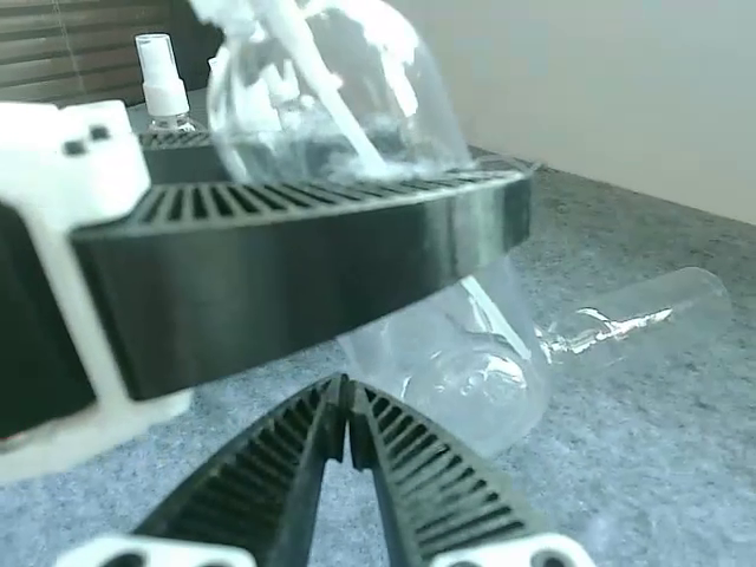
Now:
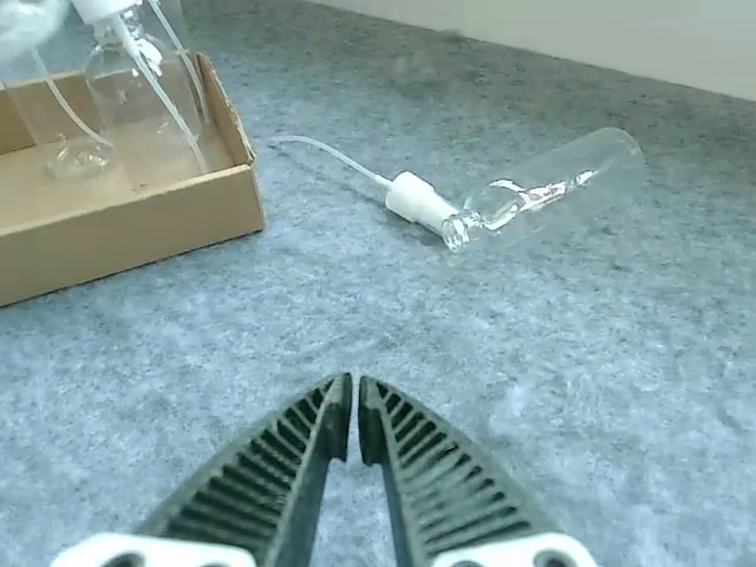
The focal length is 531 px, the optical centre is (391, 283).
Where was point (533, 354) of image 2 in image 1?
[615, 487]
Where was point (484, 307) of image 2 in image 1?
[565, 431]
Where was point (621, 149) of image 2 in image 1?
[706, 289]
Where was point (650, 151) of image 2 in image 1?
[734, 291]
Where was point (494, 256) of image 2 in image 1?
[575, 380]
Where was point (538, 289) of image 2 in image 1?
[619, 419]
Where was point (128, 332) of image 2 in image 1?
[225, 415]
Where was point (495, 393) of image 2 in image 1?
[576, 523]
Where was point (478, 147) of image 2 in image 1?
[560, 271]
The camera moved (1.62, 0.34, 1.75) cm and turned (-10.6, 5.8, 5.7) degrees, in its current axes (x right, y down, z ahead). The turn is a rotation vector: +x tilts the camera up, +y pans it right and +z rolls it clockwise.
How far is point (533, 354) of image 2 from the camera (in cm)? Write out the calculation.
Same point in image 1: (615, 487)
Lens distortion: small
With the camera's turn undone = (615, 487) rotated by (10.6, -5.8, -5.7) degrees = (558, 357)
Shift in x = 558 − 533 = 25 px
Pixels from centre = 558 − 391 = 167 px
Depth = (focal length × move right − pixels from centre × move ahead) ÷ shift = (531 × 1.62 − 167 × 1.75) ÷ 25 = (860.22 − 292.25) ÷ 25 = 567.97 ÷ 25 = 22.7 cm
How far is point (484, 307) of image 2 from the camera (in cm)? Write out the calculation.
Same point in image 1: (565, 431)
Lens distortion: small
With the camera's turn undone = (565, 431) rotated by (10.6, -5.8, -5.7) degrees = (511, 313)
Shift in x = 511 − 484 = 27 px
Pixels from centre = 511 − 391 = 120 px
Depth = (focal length × move right − pixels from centre × move ahead) ÷ shift = (531 × 1.62 − 120 × 1.75) ÷ 27 = (860.22 − 210) ÷ 27 = 650.22 ÷ 27 = 24.1 cm
